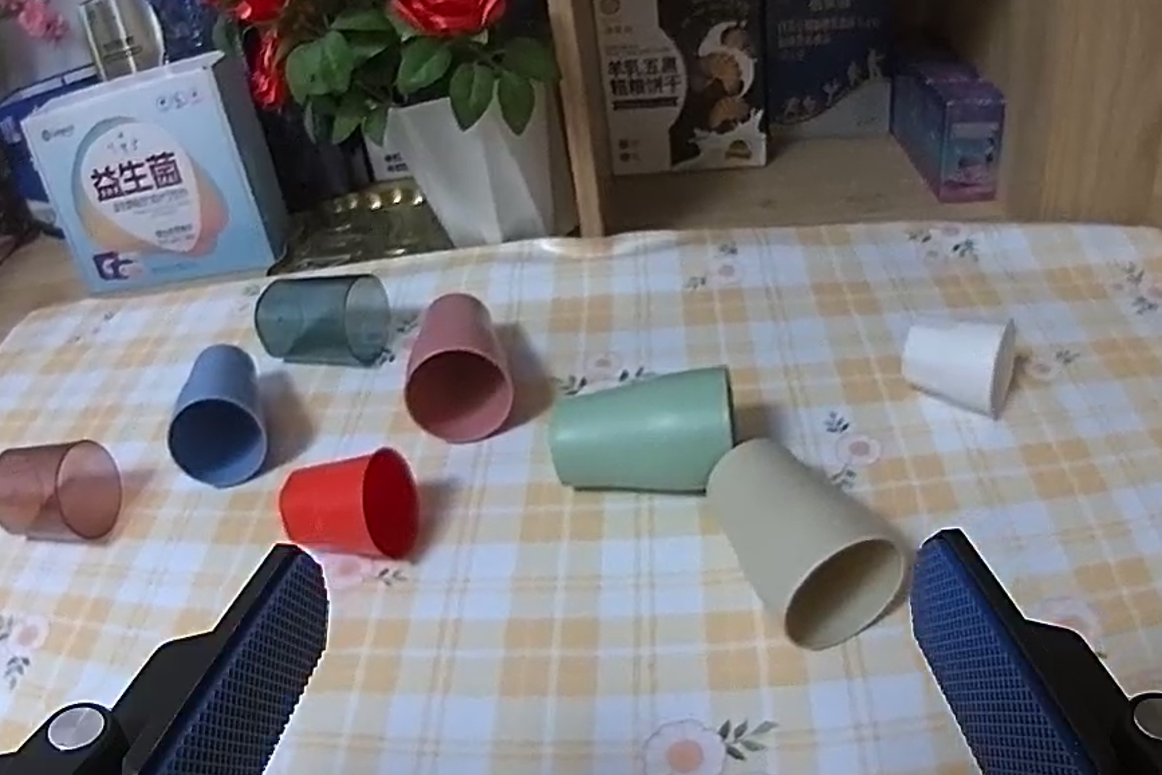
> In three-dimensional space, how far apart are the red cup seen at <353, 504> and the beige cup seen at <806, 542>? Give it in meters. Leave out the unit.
0.24
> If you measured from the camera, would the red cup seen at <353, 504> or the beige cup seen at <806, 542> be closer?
beige cup
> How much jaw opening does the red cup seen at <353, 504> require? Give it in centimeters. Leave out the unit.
6
